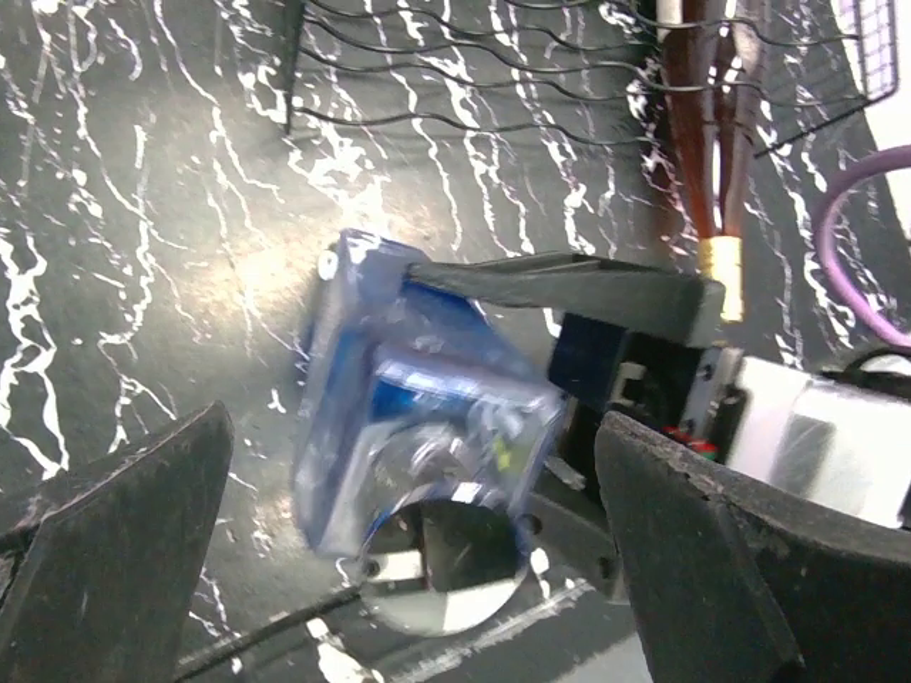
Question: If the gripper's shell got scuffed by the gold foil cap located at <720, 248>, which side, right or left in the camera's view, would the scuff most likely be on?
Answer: Right.

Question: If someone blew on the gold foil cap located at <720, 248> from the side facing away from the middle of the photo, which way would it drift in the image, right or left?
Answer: Left.

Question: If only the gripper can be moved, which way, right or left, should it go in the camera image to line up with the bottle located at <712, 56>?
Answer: Right.

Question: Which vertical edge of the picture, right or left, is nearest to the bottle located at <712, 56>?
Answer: Right.

